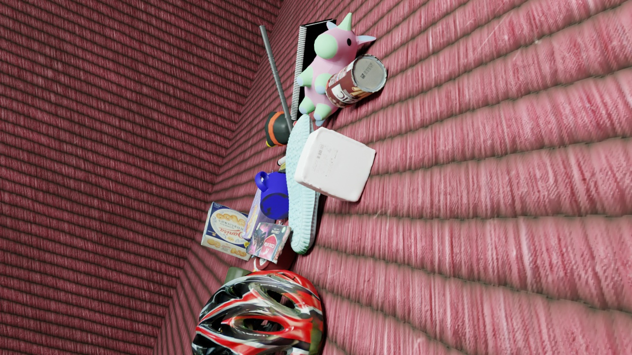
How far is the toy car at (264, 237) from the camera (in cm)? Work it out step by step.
Edges: (272, 223), (259, 257)
True span ≈ 8.4 cm
Span in pixels = √((272 − 259)² + (257 − 223)²) = 36 px
Focal length ≈ 450 px
Depth = focal length × true span / span in pixels = 450 × 8.4 / 36 = 105.0 cm
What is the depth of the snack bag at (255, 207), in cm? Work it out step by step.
Edges: (265, 172), (248, 240)
True span ≈ 18.4 cm
Span in pixels = √((265 − 248)² + (240 − 172)²) = 70 px
Depth = focal length × true span / span in pixels = 450 × 18.4 / 70 = 118.3 cm
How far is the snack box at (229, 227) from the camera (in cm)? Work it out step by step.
Edges: (201, 239), (251, 255)
True span ≈ 14.9 cm
Span in pixels = √((251 − 201)² + (255 − 239)²) = 52 px
Depth = focal length × true span / span in pixels = 450 × 14.9 / 52 = 128.9 cm
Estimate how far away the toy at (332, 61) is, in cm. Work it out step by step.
Edges: (352, 14), (299, 111)
True span ≈ 23.7 cm
Span in pixels = √((352 − 299)² + (111 − 14)²) = 111 px
Depth = focal length × true span / span in pixels = 450 × 23.7 / 111 = 96.1 cm
